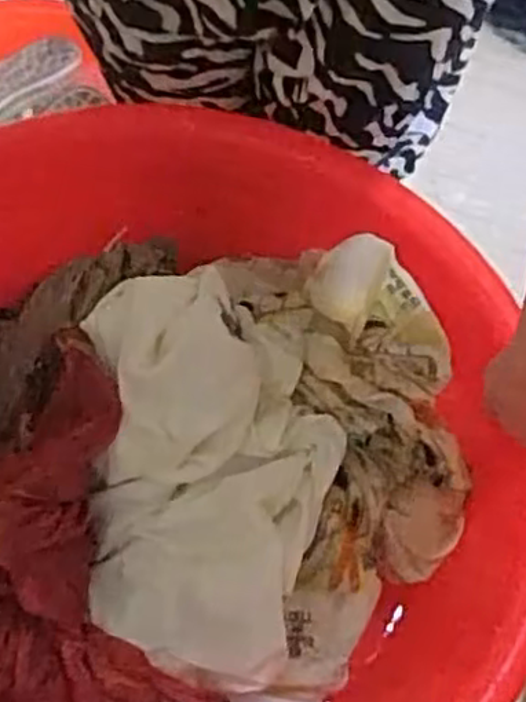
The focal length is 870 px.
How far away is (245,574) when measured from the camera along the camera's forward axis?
0.56 m

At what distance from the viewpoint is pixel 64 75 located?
4.322 feet

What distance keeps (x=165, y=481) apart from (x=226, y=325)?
112 mm

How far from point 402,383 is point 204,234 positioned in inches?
9.26

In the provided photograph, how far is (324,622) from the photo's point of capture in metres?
0.56

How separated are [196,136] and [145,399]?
26.2 centimetres

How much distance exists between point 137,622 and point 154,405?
0.472 ft

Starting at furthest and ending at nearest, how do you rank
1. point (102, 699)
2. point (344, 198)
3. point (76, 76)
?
point (76, 76) > point (344, 198) > point (102, 699)

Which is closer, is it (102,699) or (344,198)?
(102,699)

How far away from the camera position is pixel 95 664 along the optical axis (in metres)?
0.55

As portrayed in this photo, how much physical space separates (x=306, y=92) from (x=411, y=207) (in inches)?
4.76

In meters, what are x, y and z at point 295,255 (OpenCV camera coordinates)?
(0.026, -0.076, 0.705)

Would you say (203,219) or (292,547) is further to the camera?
(203,219)

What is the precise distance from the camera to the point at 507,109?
1664 millimetres

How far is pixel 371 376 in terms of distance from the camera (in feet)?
1.93

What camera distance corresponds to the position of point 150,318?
22.91 inches

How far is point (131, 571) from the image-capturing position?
0.57 meters

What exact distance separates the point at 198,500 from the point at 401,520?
0.14 m

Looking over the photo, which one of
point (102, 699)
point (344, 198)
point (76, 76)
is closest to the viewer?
point (102, 699)

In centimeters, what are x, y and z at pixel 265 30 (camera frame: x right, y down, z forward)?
(0.1, -23.0, 63.9)

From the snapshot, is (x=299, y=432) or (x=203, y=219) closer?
(x=299, y=432)

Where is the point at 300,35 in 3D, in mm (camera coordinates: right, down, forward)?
(26, -225, 635)

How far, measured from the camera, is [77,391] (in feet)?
1.91
